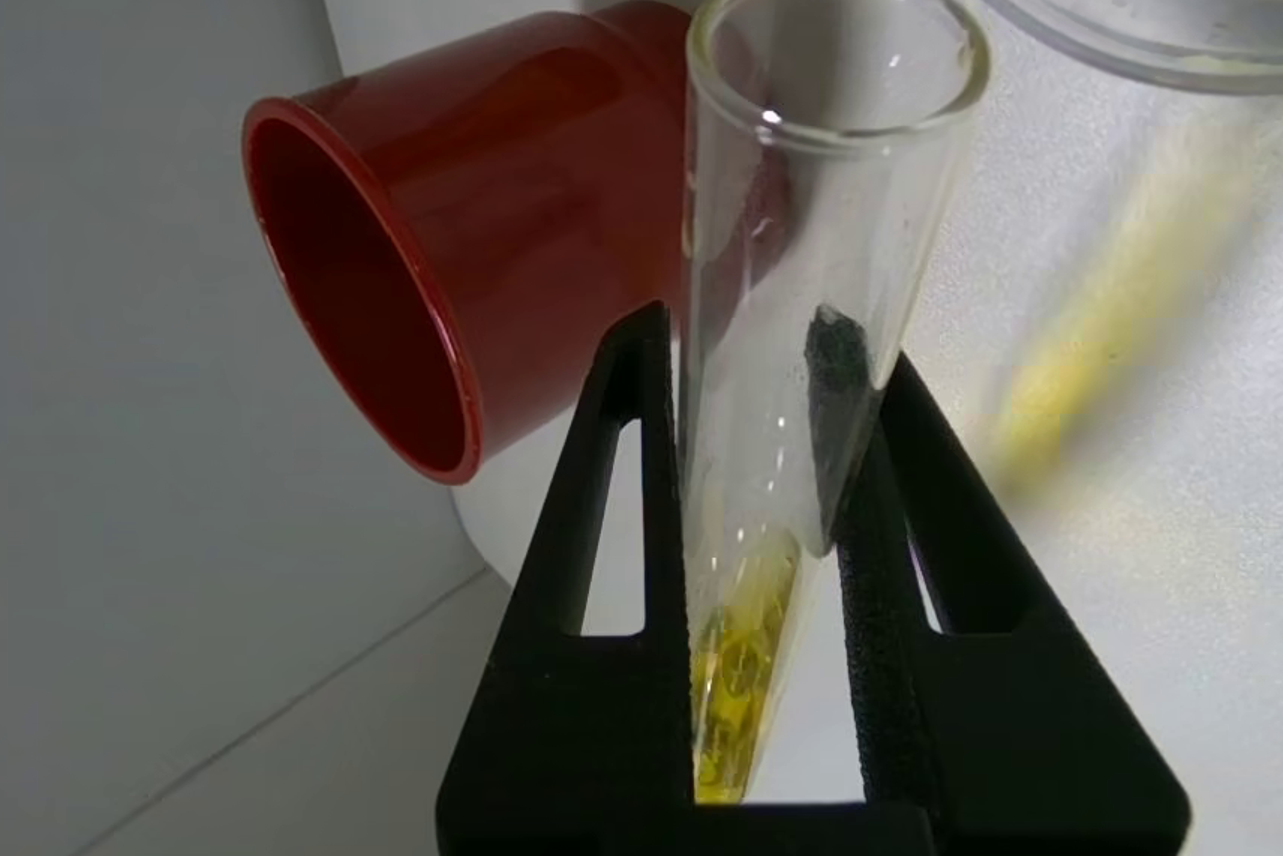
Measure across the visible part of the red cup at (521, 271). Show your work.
Real size: about 7.3 cm
Endpoints: (450, 44), (563, 406)
Size in the image = sqrt((563 - 450)^2 + (406 - 44)^2) = 379 px
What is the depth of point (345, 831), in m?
0.612
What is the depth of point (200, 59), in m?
0.336
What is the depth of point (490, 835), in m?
0.066
